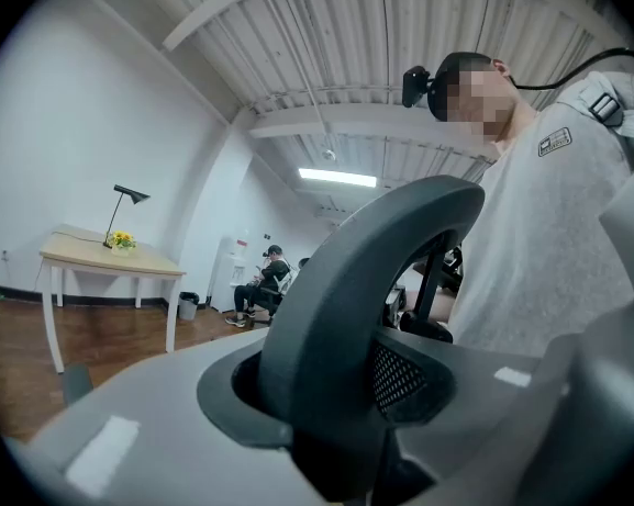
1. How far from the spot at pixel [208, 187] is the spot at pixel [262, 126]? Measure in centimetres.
108.1 centimetres
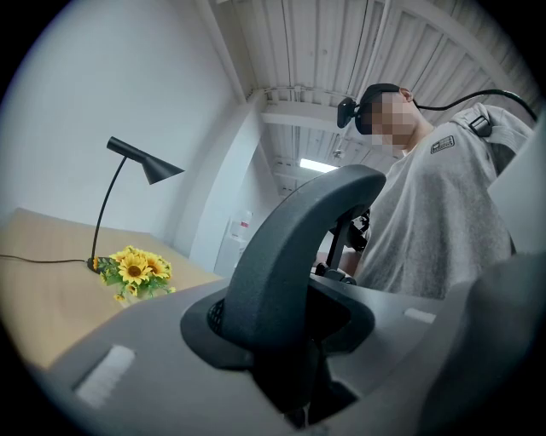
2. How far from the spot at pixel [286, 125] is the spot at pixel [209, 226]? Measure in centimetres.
208.8 centimetres
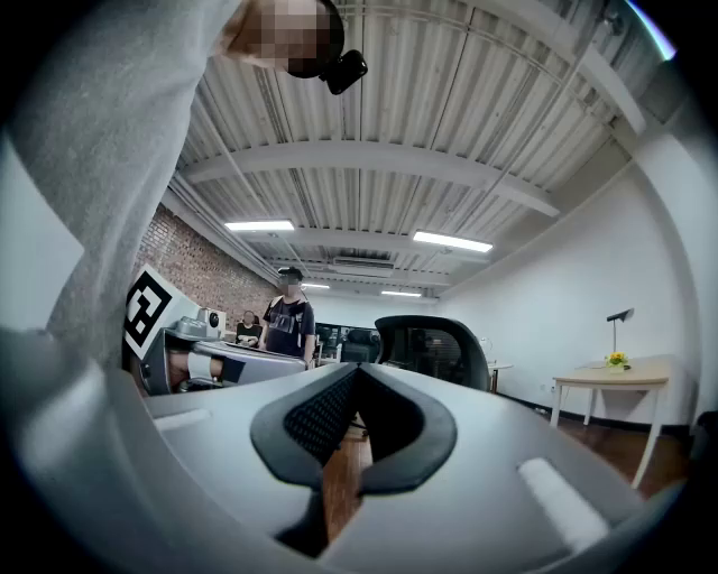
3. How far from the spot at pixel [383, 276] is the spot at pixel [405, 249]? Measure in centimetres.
138.4 centimetres
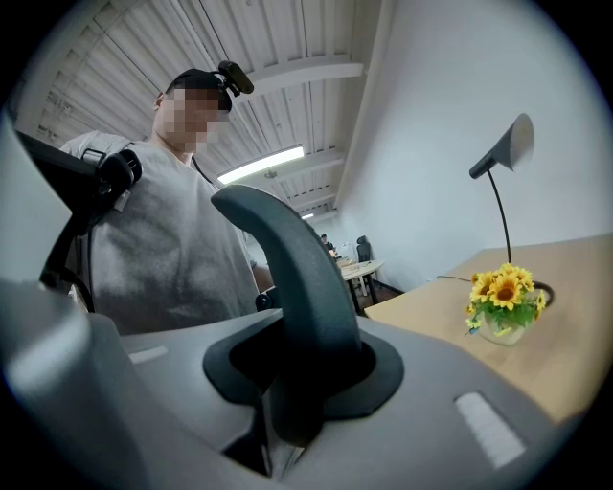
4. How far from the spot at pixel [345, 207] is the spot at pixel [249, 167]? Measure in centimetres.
283.6 centimetres
